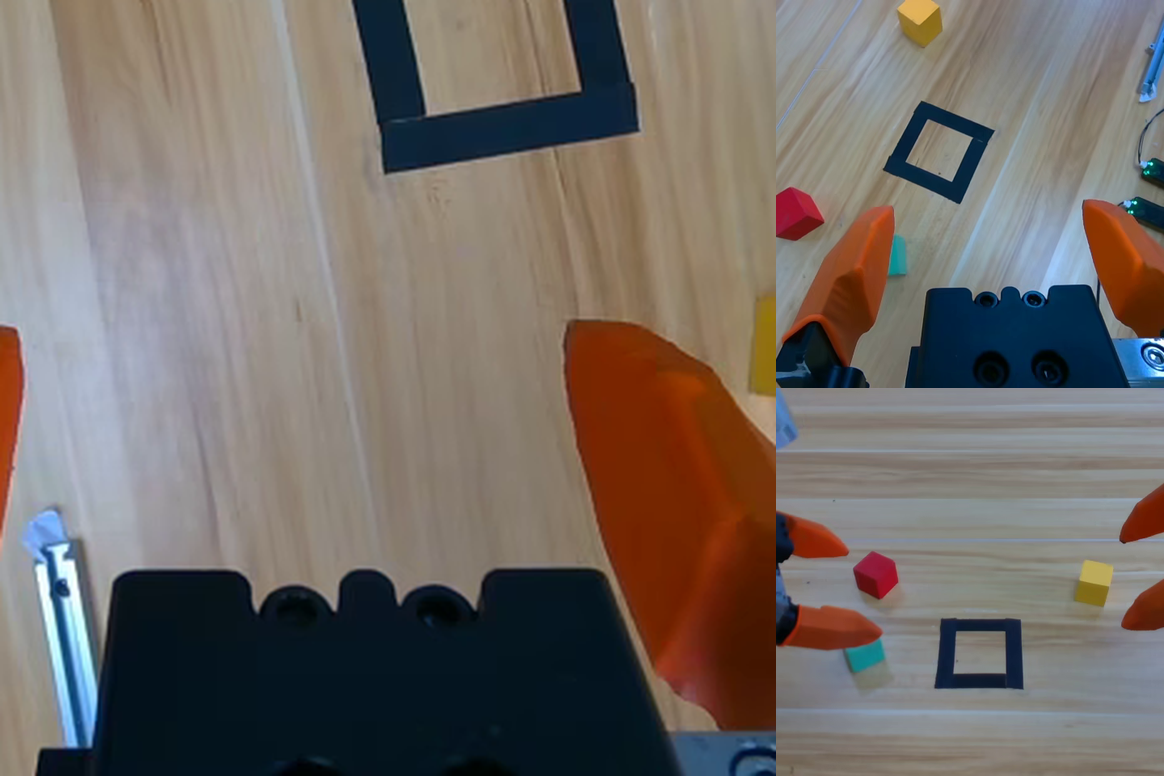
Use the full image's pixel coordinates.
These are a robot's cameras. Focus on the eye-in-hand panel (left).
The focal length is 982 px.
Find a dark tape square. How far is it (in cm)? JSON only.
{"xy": [488, 24], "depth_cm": 38.7}
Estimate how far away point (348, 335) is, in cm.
38.3
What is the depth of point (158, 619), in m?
0.078
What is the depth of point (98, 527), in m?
0.382
